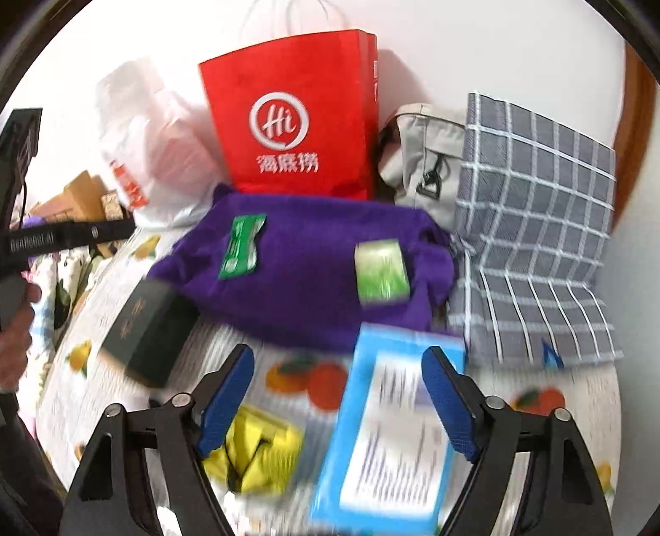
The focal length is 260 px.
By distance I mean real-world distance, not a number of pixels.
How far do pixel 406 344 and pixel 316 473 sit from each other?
13.9 centimetres

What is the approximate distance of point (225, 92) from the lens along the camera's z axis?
278 millimetres

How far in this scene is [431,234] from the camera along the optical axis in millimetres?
299

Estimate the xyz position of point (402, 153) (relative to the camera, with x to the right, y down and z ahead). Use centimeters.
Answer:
(9.6, -15.5, 31.5)

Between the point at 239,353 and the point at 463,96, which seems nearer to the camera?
the point at 239,353

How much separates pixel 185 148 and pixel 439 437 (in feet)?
1.60

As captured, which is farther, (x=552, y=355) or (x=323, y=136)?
(x=323, y=136)

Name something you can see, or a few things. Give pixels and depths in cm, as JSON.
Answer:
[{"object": "dark green booklet", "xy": [149, 334], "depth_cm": 21.4}, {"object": "purple towel", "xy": [299, 280], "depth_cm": 31.2}, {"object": "grey backpack", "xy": [421, 161], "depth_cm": 31.3}, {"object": "pale green tissue pack", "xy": [381, 270], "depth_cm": 27.6}, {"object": "blue pack", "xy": [386, 435], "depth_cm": 14.5}, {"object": "green sachet", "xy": [242, 248], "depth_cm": 35.3}]

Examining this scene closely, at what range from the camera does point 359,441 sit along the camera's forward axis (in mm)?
144

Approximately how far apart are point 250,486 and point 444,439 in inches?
5.64

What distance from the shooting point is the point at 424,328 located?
0.716 ft

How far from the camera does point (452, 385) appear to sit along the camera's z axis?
0.08 meters

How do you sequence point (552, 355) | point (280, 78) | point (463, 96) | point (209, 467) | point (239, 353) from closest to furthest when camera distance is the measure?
point (239, 353), point (209, 467), point (552, 355), point (280, 78), point (463, 96)

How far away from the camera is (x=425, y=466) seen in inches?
4.94

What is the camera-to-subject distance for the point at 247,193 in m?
0.41

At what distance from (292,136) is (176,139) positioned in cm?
20.0

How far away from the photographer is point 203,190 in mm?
396

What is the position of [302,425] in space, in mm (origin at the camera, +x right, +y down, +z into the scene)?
(-26, 143, 205)
